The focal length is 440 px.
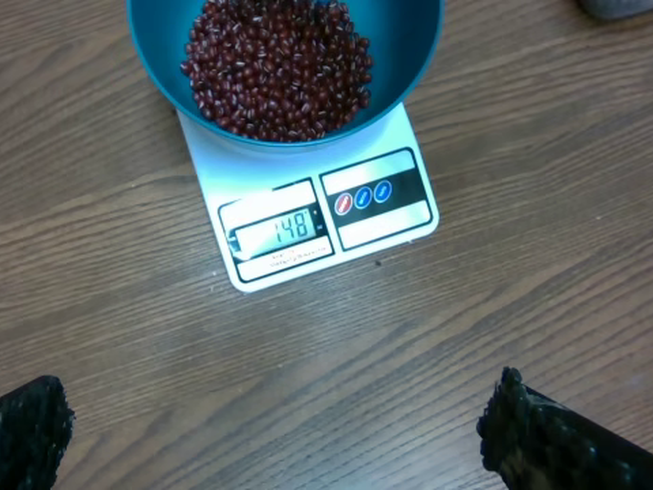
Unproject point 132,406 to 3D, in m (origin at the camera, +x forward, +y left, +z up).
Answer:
(0.295, 0.135, -0.112)

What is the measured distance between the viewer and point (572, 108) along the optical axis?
35.4 cm

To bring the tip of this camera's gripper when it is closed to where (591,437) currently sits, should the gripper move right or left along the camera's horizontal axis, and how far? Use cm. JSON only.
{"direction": "right", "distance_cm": 5.1}

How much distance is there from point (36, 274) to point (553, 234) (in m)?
0.378

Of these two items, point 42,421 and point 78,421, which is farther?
point 78,421

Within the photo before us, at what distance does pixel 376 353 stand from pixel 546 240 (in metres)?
0.152

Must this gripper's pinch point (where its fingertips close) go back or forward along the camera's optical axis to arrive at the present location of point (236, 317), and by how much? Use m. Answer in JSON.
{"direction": "forward", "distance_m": 0.215}

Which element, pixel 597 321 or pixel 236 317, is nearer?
pixel 236 317

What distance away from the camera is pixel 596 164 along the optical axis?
1.153 feet

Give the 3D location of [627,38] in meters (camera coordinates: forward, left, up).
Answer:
(0.365, -0.233, 0.161)

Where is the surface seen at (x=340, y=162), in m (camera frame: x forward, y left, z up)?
(0.306, -0.009, 0.057)

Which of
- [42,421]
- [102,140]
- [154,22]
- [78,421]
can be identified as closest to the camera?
[42,421]

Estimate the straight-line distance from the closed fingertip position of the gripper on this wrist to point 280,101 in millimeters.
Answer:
209

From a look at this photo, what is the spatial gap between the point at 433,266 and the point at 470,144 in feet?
0.315

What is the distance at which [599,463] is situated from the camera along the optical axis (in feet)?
0.228

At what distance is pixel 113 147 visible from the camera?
0.312m

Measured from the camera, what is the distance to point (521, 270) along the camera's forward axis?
0.336 meters

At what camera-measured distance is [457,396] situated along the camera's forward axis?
0.321 metres

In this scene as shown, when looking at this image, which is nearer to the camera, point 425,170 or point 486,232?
point 425,170

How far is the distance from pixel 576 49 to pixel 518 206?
0.134m

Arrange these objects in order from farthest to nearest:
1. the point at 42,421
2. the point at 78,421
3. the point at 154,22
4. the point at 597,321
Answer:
the point at 597,321, the point at 78,421, the point at 154,22, the point at 42,421

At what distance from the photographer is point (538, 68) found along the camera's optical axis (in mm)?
354

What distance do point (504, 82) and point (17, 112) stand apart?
0.368 m

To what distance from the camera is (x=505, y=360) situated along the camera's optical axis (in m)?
0.328

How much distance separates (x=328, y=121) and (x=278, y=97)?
0.037 m

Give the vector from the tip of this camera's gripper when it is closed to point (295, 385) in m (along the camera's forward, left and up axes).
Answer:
(0.214, 0.012, -0.065)

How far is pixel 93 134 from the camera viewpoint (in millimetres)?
311
